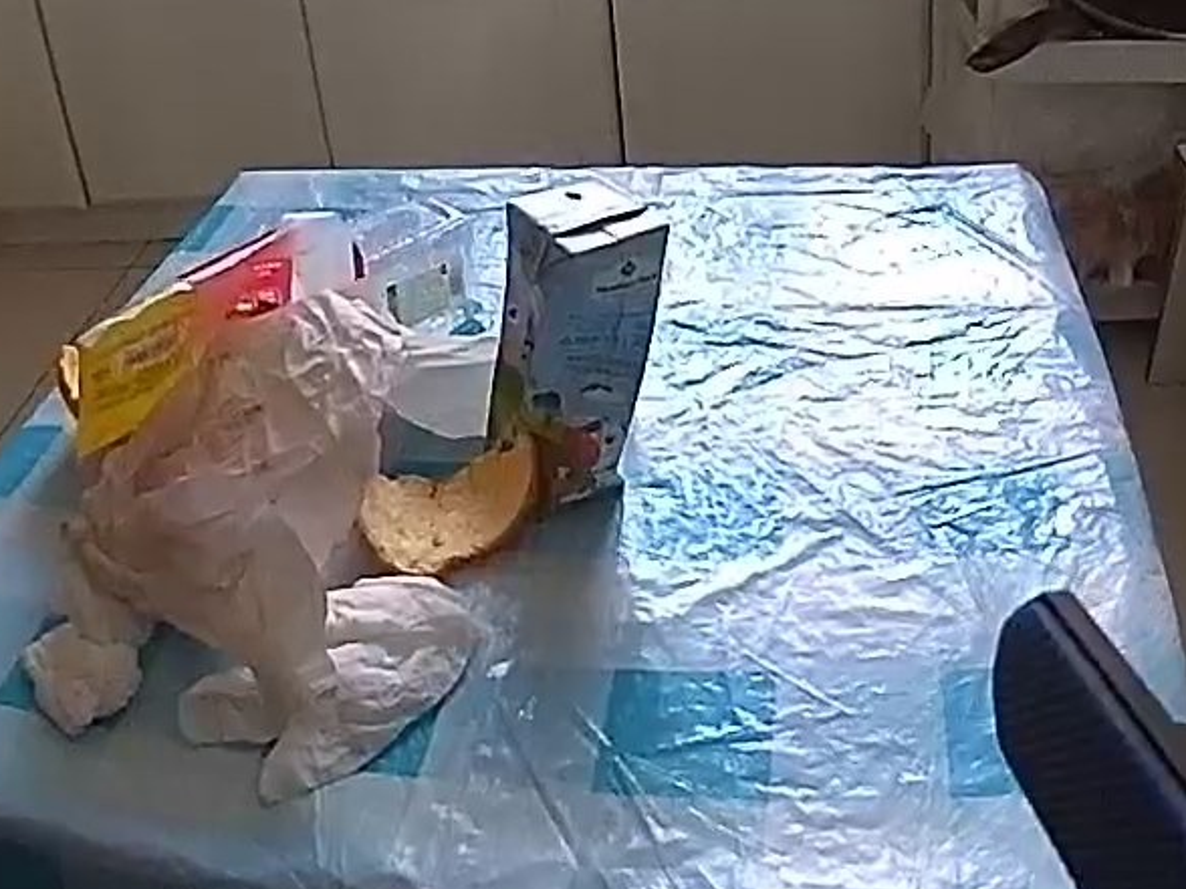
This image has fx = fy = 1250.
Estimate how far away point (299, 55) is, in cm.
150.0
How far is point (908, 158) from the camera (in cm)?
141.1
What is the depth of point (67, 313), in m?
1.560
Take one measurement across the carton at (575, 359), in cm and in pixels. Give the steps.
Physical size: about 12.4 cm
Endpoints: (563, 502), (591, 180)
Size in the image = sqrt((591 - 563)^2 + (502 - 180)^2) = 323 px
